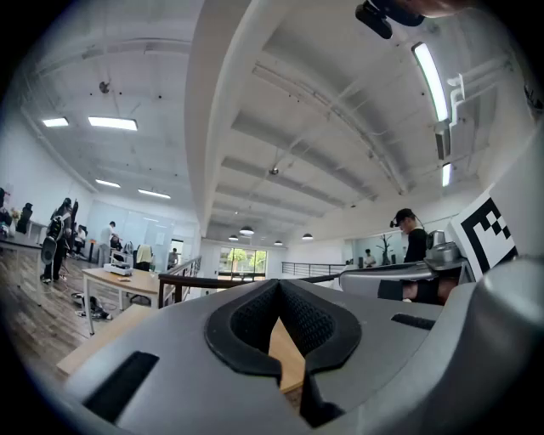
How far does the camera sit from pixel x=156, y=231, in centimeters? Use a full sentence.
From where the picture was taken, pixel x=156, y=231 is about 404.8 cm away.
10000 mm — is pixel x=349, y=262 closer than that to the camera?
yes
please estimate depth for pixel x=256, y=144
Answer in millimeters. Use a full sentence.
The range from the camera to pixel x=256, y=144 is 2801 mm.
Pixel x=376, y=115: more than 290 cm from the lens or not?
no
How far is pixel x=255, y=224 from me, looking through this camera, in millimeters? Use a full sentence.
The z-distance from the camera to pixel x=255, y=224 is 7134 mm.
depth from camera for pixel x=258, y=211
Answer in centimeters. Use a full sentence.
The camera sees pixel x=258, y=211 at a depth of 646.2 cm.
